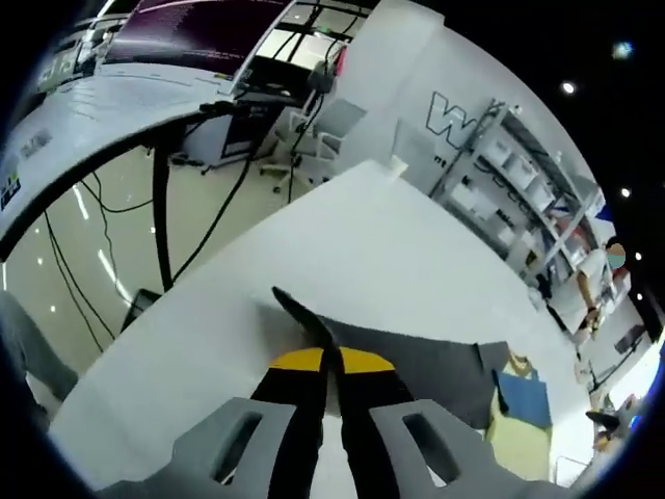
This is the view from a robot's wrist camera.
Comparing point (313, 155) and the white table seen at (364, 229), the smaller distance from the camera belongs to the white table seen at (364, 229).
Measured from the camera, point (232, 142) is 63.0 in away.
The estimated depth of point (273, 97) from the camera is 61.1 in.
